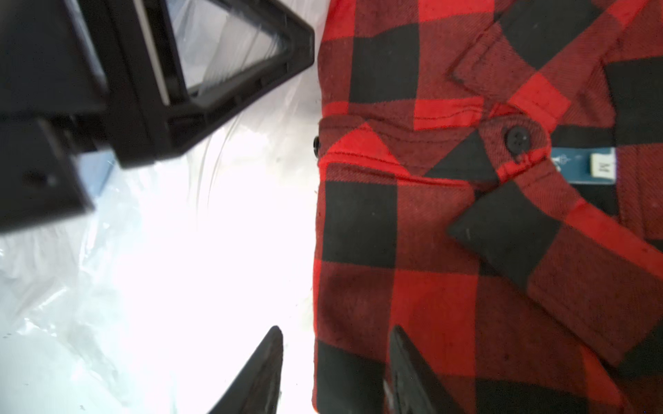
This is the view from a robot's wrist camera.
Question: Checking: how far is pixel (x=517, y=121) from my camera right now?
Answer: 11.2 centimetres.

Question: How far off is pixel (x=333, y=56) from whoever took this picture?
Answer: 13.6 centimetres.

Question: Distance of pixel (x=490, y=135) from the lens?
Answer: 11.4 centimetres.

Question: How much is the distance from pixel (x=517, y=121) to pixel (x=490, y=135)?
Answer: 1.3 centimetres.

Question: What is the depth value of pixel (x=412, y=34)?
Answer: 12.5 centimetres.

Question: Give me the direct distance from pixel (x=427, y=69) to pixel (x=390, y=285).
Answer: 10.8 centimetres.

